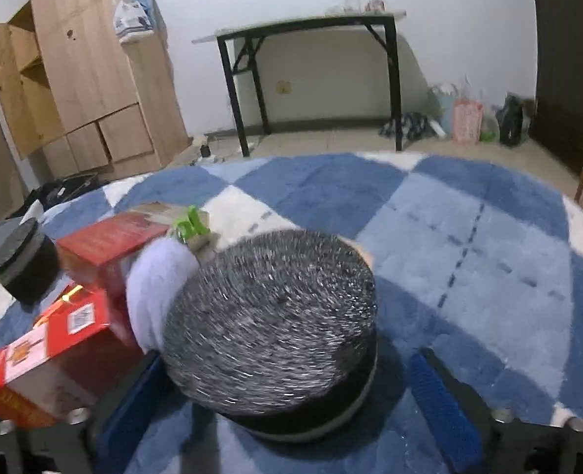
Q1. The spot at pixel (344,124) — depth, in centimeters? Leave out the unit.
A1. 196.6

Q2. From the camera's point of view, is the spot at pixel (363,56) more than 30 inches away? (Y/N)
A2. Y

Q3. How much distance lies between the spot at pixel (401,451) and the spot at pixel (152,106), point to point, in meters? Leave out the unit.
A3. 2.185

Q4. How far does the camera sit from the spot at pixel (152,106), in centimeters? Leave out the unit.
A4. 178.9

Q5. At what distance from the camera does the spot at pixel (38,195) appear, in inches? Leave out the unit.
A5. 64.8

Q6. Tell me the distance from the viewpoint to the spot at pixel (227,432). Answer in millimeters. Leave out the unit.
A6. 91

